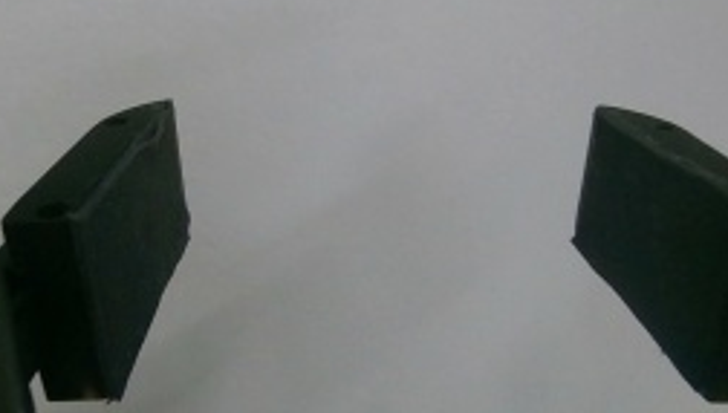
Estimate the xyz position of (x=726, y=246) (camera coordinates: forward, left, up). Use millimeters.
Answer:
(79, -44, -5)

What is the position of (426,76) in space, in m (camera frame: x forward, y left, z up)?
(0.189, -0.019, 0.040)

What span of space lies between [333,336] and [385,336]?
12 mm

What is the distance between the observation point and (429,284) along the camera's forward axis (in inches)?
6.25

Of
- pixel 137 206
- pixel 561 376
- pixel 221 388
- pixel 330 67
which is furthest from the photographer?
pixel 330 67

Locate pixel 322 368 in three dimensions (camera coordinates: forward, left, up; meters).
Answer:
(0.143, 0.010, -0.036)

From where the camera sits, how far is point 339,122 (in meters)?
0.174

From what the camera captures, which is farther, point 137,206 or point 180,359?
point 180,359

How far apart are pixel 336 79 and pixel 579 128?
77 mm

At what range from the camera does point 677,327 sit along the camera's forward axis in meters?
0.089

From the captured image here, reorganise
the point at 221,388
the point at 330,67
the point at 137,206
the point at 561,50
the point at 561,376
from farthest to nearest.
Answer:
the point at 561,50
the point at 330,67
the point at 561,376
the point at 221,388
the point at 137,206

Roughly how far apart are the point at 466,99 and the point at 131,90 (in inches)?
3.80

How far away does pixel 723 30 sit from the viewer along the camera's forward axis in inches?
9.18

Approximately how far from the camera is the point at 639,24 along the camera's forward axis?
22.4 centimetres

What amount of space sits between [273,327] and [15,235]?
7.9 centimetres

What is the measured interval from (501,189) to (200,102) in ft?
0.283

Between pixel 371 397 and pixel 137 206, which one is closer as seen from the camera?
pixel 137 206

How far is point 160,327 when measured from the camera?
0.137m

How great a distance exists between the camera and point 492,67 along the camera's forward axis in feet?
0.647

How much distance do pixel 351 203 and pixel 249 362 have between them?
0.048 metres

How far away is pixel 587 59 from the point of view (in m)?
0.210

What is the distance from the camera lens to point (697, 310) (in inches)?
3.31

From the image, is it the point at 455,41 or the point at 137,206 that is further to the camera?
the point at 455,41
